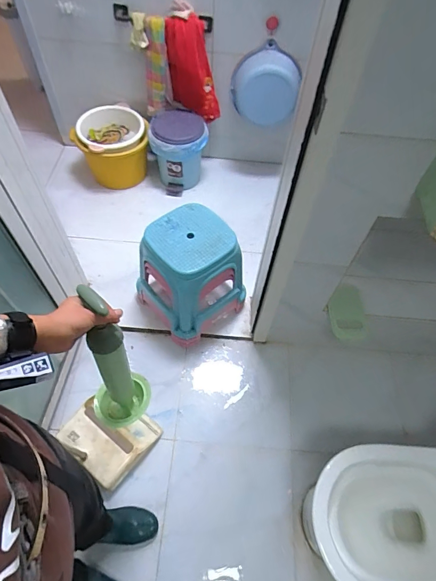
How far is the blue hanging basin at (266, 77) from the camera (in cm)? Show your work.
Endpoints: (268, 39), (268, 126)
Physical span ≈ 36.9 cm
Span in pixels = 126 − 39 = 87 px
Focal length ≈ 370 px
Depth = focal length × physical span ÷ span in pixels = 370 × 36.9 ÷ 87 = 156.9 cm
